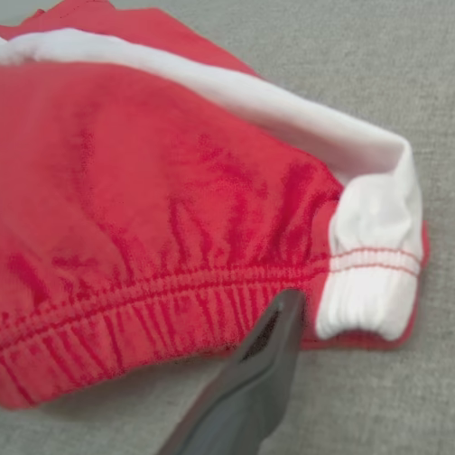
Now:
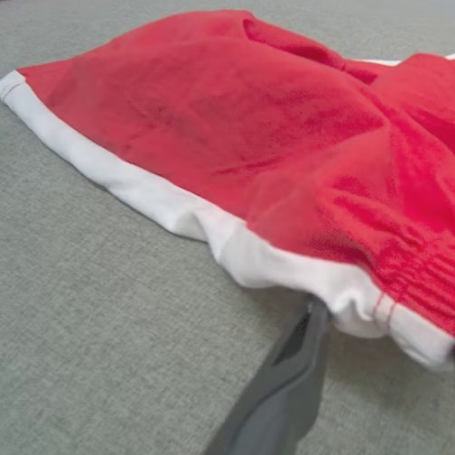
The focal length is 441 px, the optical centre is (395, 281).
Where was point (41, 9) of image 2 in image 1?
out of view
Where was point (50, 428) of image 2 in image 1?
out of view
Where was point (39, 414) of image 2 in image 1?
out of view
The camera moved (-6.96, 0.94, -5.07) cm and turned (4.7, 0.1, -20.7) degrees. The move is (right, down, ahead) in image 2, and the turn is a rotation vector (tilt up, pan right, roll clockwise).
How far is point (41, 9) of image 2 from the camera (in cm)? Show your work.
Same point in image 1: out of view, so can't triangulate
Depth by eye ≈ 33.3 cm
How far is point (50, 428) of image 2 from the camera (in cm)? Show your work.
Same point in image 1: out of view, so can't triangulate
Depth by eye ≈ 12.7 cm
